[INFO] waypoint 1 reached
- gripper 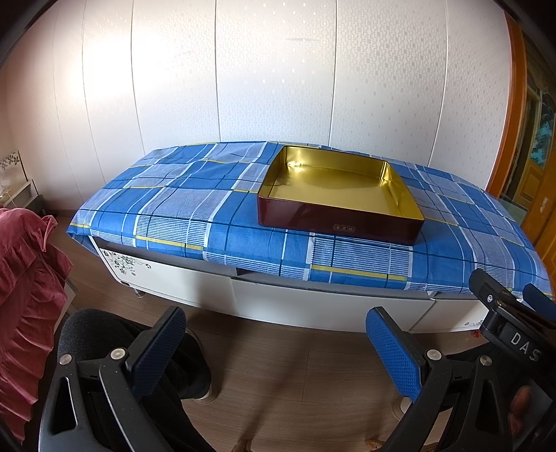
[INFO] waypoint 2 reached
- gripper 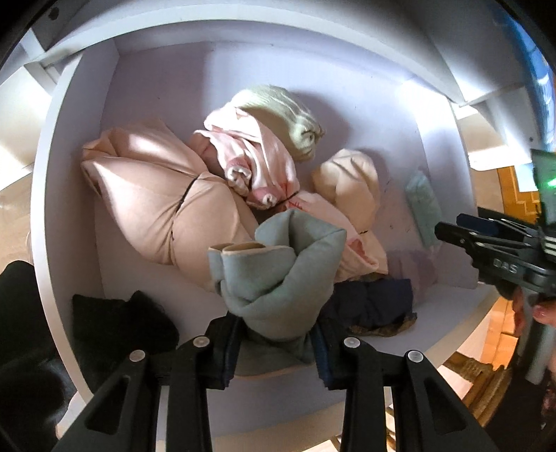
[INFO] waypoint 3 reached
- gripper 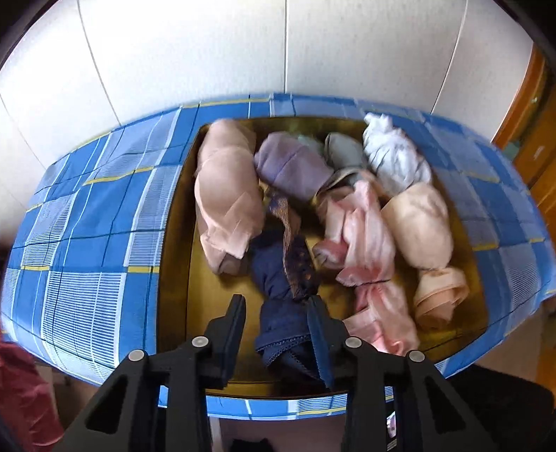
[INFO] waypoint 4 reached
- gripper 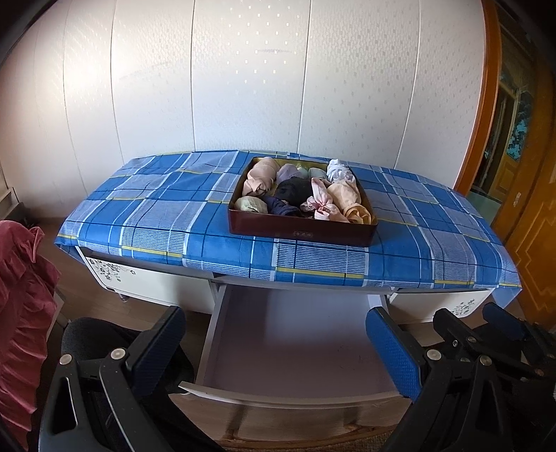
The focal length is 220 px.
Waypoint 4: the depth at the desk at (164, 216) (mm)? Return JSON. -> {"answer_mm": 441}
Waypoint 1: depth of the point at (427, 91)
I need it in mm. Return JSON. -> {"answer_mm": 529}
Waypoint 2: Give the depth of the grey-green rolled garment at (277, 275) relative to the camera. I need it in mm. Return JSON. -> {"answer_mm": 75}
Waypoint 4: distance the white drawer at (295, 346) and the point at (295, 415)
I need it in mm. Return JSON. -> {"answer_mm": 244}
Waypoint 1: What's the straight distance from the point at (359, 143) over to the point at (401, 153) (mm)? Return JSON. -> {"answer_mm": 171}
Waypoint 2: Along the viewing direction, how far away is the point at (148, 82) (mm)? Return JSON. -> {"answer_mm": 163}
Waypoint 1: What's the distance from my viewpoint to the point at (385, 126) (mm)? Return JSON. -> {"answer_mm": 654}
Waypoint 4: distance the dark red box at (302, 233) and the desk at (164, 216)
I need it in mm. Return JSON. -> {"answer_mm": 302}
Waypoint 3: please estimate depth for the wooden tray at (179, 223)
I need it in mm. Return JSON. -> {"answer_mm": 185}
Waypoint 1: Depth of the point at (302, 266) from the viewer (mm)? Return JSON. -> {"answer_mm": 357}
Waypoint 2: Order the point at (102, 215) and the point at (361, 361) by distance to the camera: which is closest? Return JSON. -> {"answer": "point at (361, 361)"}
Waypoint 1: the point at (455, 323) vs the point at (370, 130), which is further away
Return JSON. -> {"answer": "point at (370, 130)"}
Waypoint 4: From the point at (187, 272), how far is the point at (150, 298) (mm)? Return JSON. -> {"answer_mm": 251}
